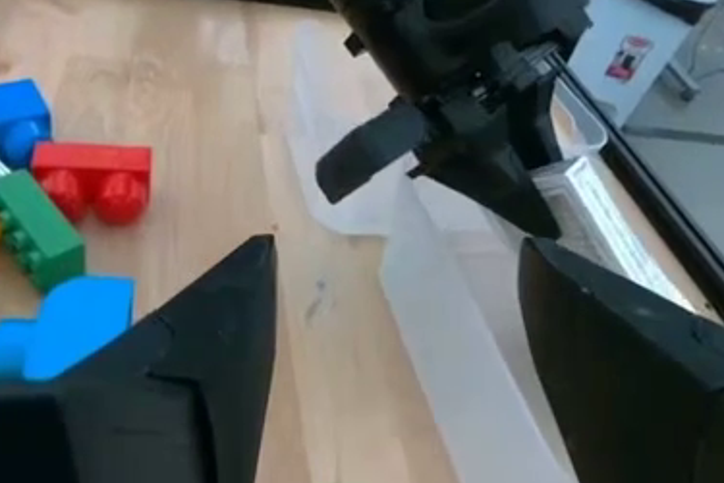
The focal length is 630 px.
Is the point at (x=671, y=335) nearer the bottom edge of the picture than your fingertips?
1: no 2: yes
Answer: 2
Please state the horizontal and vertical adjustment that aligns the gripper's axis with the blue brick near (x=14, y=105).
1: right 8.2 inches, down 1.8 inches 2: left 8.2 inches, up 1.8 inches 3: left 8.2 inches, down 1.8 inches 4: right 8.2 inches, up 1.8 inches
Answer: 3
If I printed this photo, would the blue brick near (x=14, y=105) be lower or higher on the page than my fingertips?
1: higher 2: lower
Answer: 1
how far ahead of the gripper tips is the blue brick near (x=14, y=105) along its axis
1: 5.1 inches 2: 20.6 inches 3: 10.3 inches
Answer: 3
